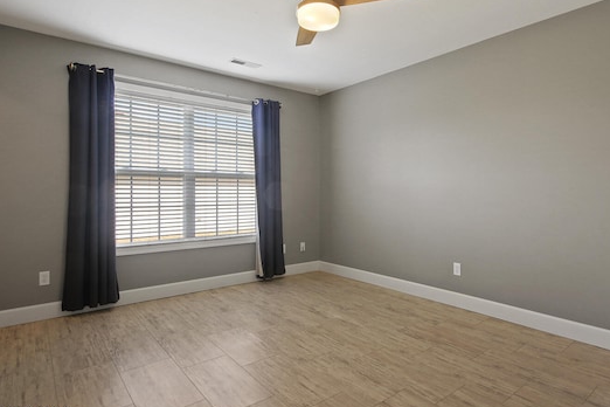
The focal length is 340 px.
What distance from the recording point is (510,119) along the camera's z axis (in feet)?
9.84

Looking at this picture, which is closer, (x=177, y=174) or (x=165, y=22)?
(x=165, y=22)

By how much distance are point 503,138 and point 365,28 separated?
161 centimetres

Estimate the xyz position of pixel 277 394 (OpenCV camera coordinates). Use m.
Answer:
(-0.15, 1.10, 2.03)

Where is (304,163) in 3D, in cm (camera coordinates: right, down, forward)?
(0, -60, 496)

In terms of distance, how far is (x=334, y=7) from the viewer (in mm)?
2048

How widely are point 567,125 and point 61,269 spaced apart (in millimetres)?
4591

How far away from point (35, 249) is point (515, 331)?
4.22m

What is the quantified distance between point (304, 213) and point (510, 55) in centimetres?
311

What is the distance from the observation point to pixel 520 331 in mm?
2825

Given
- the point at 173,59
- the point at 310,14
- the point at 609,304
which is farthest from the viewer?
the point at 173,59

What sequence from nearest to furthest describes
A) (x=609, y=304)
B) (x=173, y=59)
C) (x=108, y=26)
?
(x=609, y=304), (x=108, y=26), (x=173, y=59)

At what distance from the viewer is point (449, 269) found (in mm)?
3523

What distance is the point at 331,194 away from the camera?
4950 mm

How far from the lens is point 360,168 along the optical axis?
451cm

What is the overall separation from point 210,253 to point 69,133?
75.1 inches

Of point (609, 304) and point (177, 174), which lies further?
point (177, 174)

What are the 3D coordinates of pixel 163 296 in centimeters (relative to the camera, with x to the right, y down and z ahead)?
(-155, 101, 385)

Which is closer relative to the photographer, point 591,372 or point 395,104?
point 591,372

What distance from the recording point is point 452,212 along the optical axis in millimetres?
3484

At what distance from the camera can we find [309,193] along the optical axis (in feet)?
16.5

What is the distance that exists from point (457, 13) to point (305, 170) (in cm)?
284

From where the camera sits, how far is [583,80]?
101 inches
